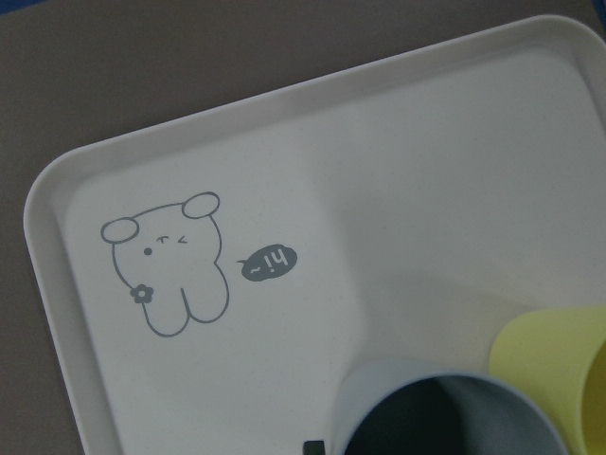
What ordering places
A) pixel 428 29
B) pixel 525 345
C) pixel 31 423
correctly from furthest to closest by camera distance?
pixel 428 29
pixel 31 423
pixel 525 345

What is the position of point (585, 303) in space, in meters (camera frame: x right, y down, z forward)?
(0.145, 0.038, 0.225)

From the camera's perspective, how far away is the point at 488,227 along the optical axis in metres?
0.227

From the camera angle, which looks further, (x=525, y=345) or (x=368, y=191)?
(x=368, y=191)

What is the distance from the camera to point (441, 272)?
22.4 cm

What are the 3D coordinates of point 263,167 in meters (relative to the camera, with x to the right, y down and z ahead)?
(-0.020, -0.032, 0.225)

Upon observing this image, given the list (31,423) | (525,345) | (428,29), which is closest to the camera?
(525,345)

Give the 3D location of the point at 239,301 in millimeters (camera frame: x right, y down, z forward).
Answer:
(-32, 35, 217)

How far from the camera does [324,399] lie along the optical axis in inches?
8.44

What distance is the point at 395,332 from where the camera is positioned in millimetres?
219

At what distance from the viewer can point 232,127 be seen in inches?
8.81

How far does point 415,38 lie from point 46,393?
260 mm

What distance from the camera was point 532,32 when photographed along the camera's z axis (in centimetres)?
23.6

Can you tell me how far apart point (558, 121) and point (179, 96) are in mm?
201

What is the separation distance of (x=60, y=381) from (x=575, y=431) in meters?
0.216

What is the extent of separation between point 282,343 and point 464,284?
0.316 ft

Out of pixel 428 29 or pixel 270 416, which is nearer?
pixel 270 416

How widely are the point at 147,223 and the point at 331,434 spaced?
0.443 feet

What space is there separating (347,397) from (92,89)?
19.8cm

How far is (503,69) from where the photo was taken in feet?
0.779

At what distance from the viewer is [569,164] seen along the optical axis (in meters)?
0.233

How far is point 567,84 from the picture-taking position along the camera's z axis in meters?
0.238
